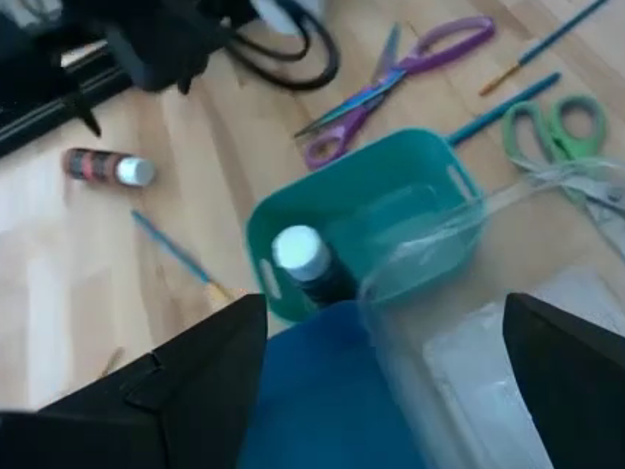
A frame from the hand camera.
Question: Please compare the dark white-capped bottle seen at [299, 258] and the spot at [548, 427] and say which is nearer to the camera.
Answer: The spot at [548, 427]

Question: Depth reading at the spot at [108, 222] (cm)?
Answer: 47.9 cm

Question: Quick one: depth of the spot at [445, 51] (cm)?
Answer: 41.7 cm

Question: For the spot at [127, 379] and the spot at [407, 6], whose distance to the camera is larger?
Answer: The spot at [407, 6]

Question: For this image, determine the depth of the spot at [2, 185]. Give it in cm.
Answer: 56.4 cm

